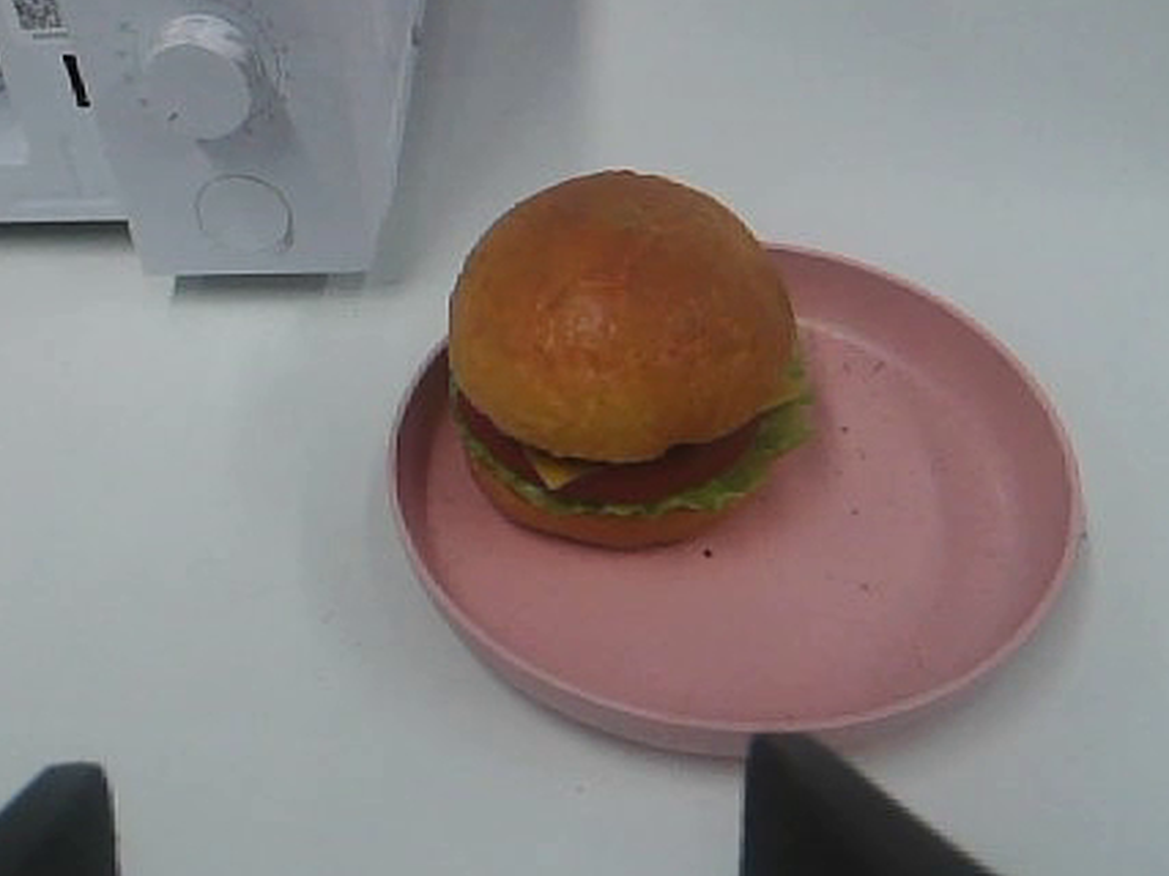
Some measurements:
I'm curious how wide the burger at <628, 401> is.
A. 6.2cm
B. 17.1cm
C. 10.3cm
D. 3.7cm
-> C
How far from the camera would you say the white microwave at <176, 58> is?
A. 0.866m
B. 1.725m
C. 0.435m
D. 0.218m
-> C
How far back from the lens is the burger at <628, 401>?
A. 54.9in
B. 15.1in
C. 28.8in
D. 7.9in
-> B
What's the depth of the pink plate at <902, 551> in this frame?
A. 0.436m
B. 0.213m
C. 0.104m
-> A
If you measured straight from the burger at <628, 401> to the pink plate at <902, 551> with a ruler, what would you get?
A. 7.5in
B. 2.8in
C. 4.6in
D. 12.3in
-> C
